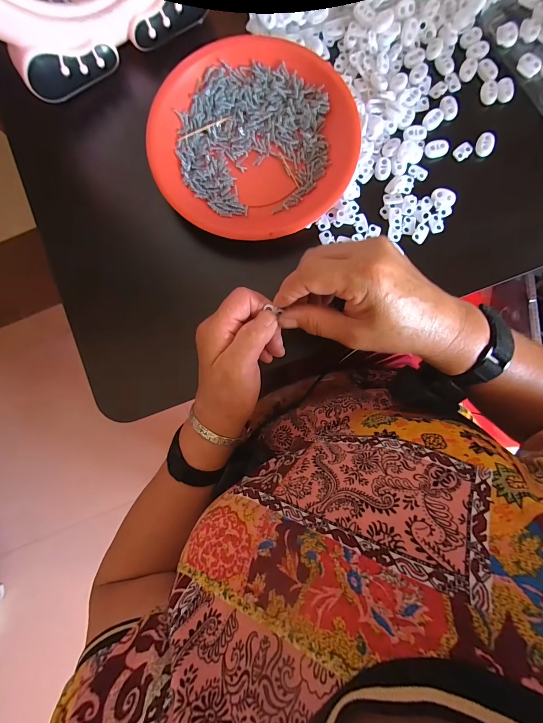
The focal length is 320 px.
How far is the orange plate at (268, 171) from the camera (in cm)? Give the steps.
Edges: (146, 138), (361, 138)
True span: about 20.9 cm
Apparent span = 361 - 146 = 215 px
Distance = focal length * true span / apparent span = 320 * 20.9 / 215 = 31.1 cm
